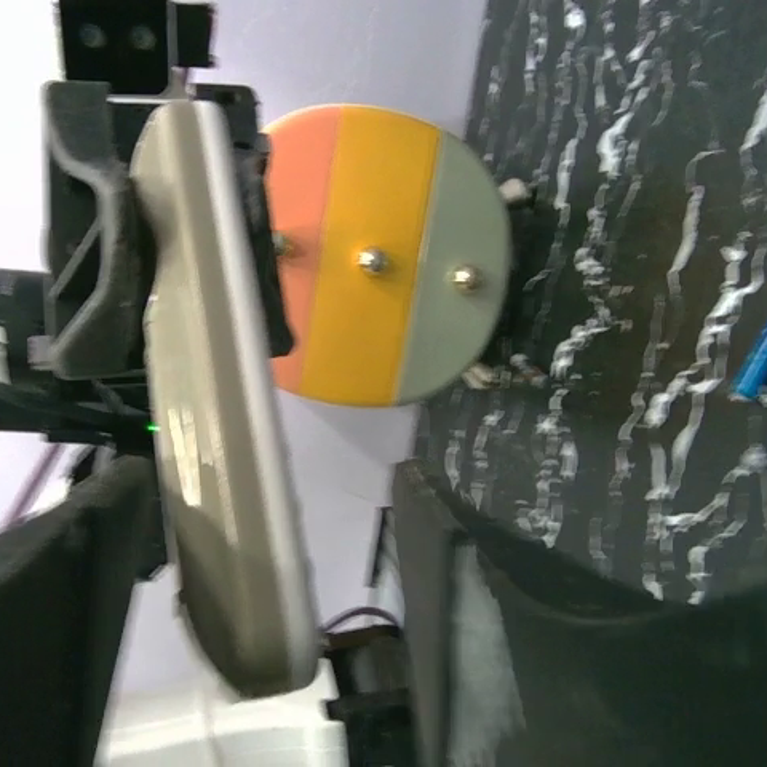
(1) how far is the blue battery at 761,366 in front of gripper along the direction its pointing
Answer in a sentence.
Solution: To be level with the blue battery at 761,366, the gripper must still advance 5.4 inches.
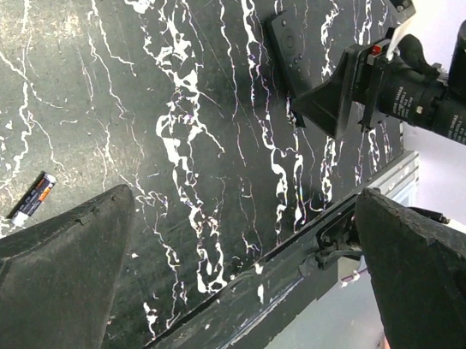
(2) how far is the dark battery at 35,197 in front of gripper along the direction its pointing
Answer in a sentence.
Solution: To be level with the dark battery at 35,197, the gripper must still advance 2.4 inches.
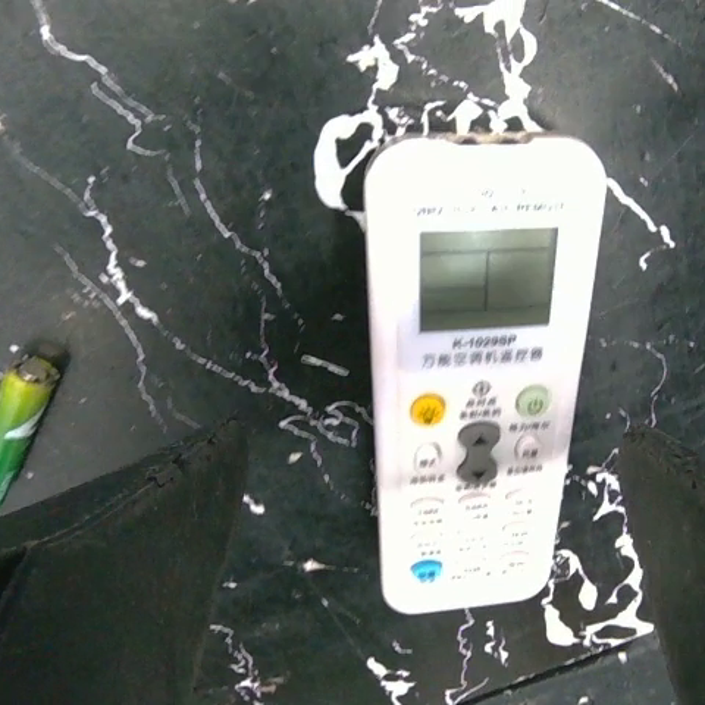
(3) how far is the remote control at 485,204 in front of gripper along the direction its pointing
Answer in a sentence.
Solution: To be level with the remote control at 485,204, the gripper must still advance 0.9 inches.
